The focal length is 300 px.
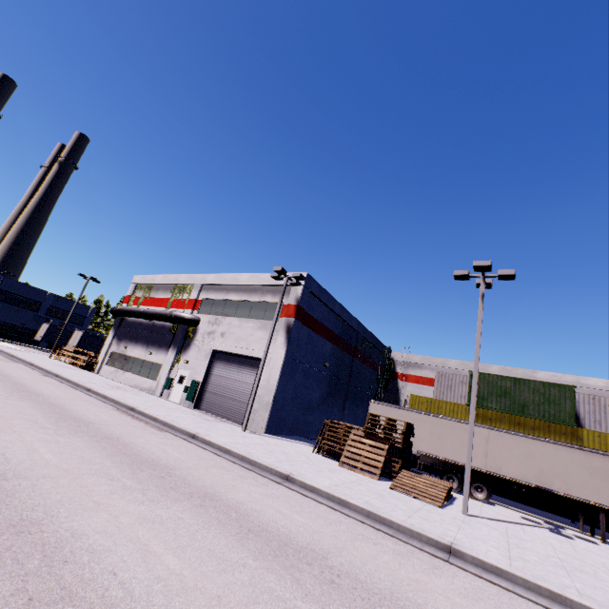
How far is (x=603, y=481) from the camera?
15.5 metres

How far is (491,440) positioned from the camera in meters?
18.3

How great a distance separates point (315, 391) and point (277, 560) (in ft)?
61.0

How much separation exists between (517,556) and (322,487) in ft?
17.8

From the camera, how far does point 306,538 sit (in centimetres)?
657

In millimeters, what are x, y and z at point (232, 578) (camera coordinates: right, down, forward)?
(-1083, 4124, 4590)

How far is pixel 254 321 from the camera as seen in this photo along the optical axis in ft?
74.5

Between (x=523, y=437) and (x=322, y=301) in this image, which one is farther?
(x=322, y=301)

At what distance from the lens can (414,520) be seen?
8844 mm

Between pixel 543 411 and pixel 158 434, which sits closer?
pixel 158 434

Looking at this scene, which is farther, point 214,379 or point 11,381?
point 214,379

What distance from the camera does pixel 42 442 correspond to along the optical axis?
8203 mm

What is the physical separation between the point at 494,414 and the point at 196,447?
21278 millimetres

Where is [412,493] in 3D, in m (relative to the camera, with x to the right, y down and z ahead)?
(4.21, 7.36, 11.87)

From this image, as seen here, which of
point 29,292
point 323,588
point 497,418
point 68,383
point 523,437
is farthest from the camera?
point 29,292

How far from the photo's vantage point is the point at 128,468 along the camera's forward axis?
26.0 ft

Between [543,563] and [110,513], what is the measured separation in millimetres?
10597

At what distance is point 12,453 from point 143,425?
666cm

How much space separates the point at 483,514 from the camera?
39.9ft

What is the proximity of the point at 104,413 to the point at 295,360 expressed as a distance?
37.3 feet

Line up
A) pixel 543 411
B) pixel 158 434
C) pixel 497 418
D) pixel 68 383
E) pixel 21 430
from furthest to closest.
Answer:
pixel 497 418
pixel 543 411
pixel 68 383
pixel 158 434
pixel 21 430

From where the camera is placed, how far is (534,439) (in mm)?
17391

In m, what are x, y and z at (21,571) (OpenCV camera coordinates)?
(-3.43, 3.23, 3.69)
